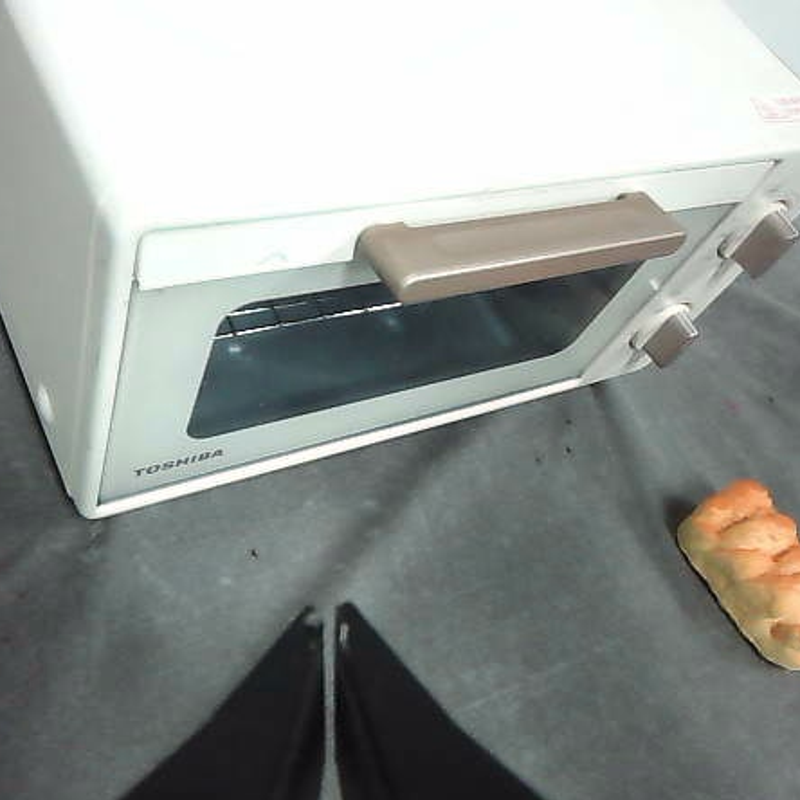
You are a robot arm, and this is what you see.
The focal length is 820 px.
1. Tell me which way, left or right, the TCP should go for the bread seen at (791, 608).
Right.
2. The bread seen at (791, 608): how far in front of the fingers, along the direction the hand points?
Approximately 256 mm.
